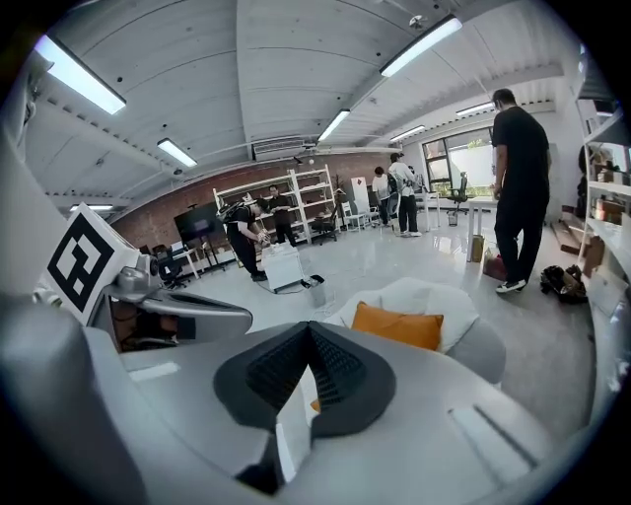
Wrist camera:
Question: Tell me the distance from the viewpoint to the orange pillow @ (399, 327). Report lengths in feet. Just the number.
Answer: 1.6

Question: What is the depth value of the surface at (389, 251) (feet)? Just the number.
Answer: 7.6

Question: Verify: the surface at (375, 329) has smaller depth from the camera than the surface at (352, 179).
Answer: yep

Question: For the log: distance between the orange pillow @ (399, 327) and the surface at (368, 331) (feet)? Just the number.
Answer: 0.4

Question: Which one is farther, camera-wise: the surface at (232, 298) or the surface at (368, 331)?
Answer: surface at (232, 298)

